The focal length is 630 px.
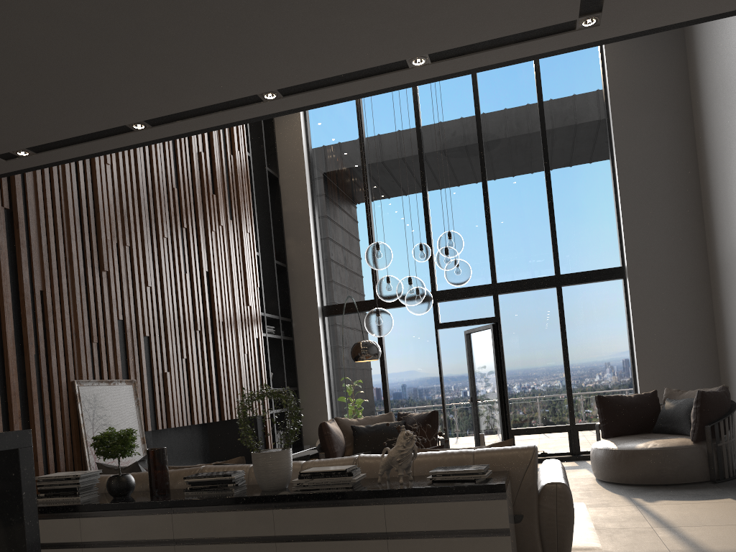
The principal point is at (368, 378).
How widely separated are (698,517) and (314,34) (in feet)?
13.9

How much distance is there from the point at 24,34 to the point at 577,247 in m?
7.50

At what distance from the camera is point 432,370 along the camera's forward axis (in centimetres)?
914

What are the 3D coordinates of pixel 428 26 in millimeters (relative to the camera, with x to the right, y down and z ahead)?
(251, -1451, 2598)

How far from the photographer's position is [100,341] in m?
4.99

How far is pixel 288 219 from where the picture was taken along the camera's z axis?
9436 mm

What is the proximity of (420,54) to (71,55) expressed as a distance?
1472mm

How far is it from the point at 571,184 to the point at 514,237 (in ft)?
3.37

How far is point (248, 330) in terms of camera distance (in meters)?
7.57

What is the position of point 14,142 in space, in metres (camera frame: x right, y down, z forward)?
(-1.86, -1.24, 3.31)

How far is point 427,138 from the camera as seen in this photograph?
9.15m

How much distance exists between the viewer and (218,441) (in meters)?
7.40

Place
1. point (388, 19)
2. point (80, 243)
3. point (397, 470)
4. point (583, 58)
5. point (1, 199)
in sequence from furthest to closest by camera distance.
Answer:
point (583, 58), point (80, 243), point (1, 199), point (397, 470), point (388, 19)

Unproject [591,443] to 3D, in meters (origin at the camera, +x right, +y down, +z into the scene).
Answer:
(3.03, 0.88, 8.55)

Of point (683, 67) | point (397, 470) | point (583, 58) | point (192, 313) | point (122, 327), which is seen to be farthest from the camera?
point (583, 58)

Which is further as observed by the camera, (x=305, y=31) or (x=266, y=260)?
(x=266, y=260)

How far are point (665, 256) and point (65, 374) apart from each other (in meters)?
7.12

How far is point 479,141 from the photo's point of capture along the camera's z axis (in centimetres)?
885

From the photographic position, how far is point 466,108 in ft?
29.5

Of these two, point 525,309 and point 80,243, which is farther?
point 525,309

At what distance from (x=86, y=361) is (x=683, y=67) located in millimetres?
7930

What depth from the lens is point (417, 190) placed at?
919cm

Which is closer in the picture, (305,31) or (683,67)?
(305,31)
